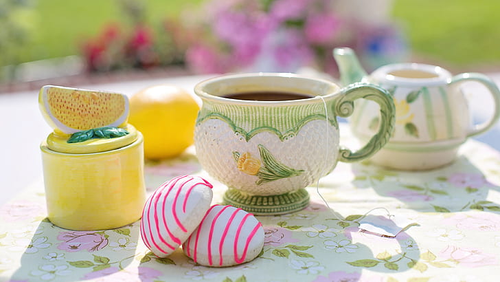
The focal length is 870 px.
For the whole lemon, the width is 2.3 inches.
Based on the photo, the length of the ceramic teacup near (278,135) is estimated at 5.2 inches.
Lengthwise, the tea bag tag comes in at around 1.5 inches.
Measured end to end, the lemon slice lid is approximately 2.3 inches.
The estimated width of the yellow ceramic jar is 2.5 inches.
